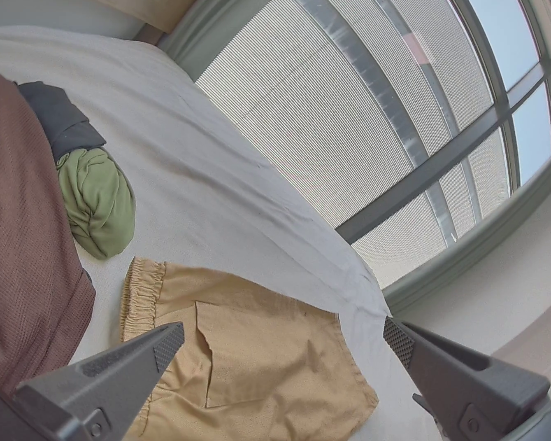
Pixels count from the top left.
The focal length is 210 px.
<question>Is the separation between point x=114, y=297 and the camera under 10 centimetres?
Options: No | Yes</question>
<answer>No</answer>
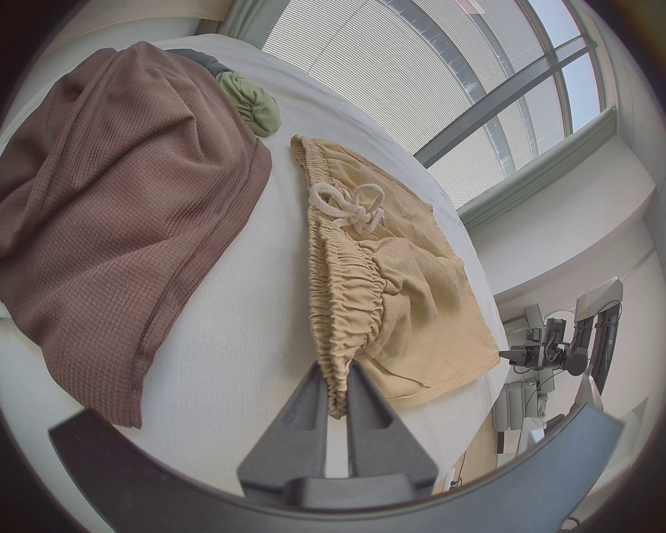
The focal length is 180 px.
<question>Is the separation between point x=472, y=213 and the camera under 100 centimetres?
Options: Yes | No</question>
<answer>No</answer>
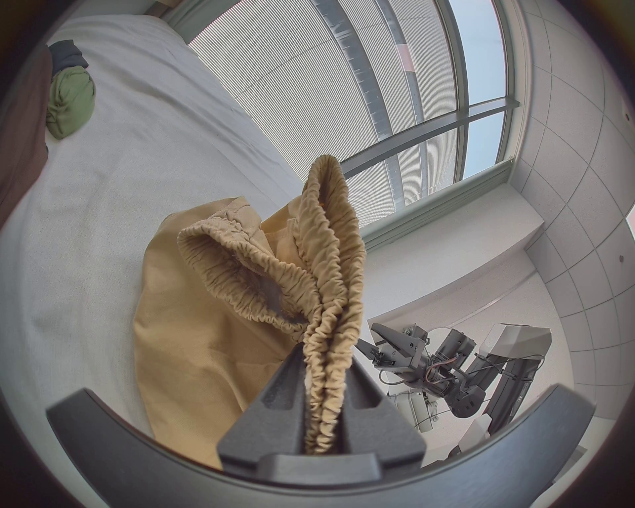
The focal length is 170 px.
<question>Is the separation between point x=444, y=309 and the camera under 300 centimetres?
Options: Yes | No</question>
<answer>Yes</answer>
